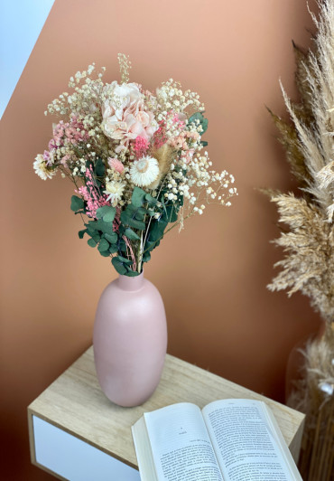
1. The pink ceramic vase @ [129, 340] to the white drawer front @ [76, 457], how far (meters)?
I'd say 0.24 m.
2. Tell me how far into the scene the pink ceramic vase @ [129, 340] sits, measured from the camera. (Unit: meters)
Looks like 1.29 m.
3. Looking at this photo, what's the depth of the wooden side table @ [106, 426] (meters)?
1.33 m or so.
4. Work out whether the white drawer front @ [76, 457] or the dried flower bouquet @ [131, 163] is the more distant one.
I think the white drawer front.
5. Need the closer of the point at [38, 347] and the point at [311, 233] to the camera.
Looks like the point at [311, 233].
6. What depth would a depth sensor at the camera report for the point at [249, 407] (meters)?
Looks like 1.34 m.
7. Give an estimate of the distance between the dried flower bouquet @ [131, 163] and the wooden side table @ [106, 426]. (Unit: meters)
That's roughly 0.47 m.
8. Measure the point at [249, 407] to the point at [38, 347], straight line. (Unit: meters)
Straight line: 0.44 m.
